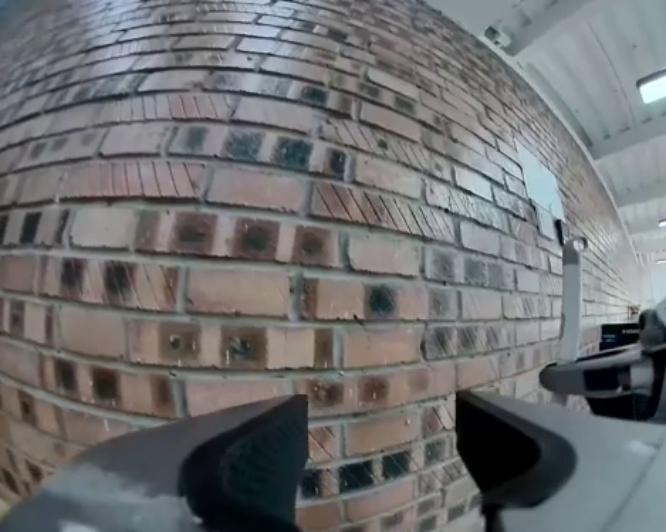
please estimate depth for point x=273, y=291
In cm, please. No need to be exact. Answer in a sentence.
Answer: In camera coordinates, point x=273, y=291 has a depth of 24cm.
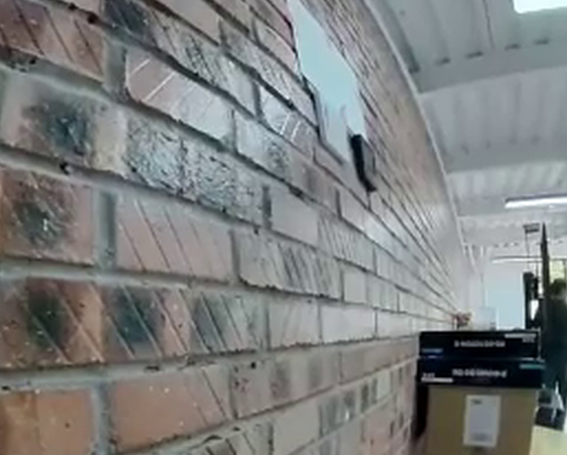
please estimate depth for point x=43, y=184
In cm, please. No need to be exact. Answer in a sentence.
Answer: In camera coordinates, point x=43, y=184 has a depth of 15cm.
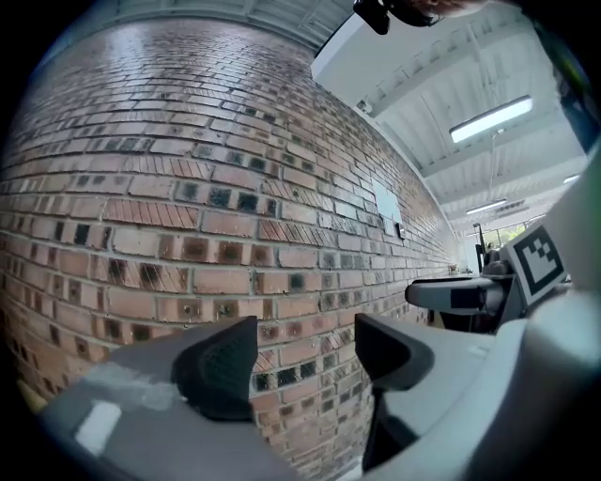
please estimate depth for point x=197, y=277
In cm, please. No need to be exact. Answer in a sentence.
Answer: In camera coordinates, point x=197, y=277 has a depth of 23cm.
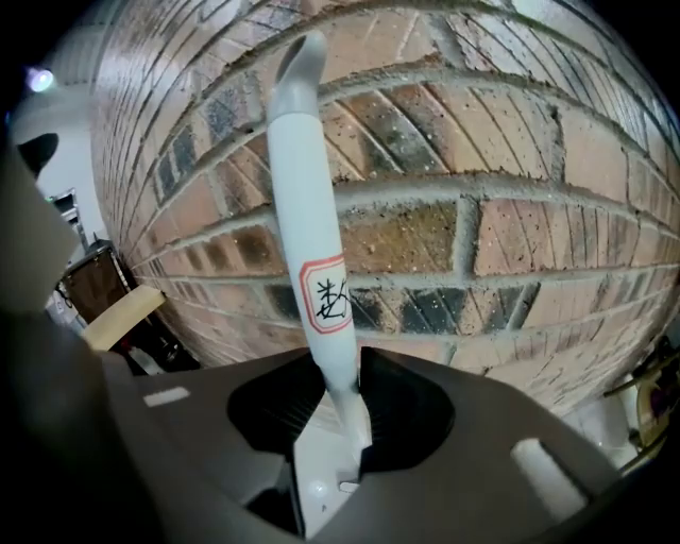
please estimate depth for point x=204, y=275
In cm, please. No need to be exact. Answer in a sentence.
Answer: In camera coordinates, point x=204, y=275 has a depth of 18cm.
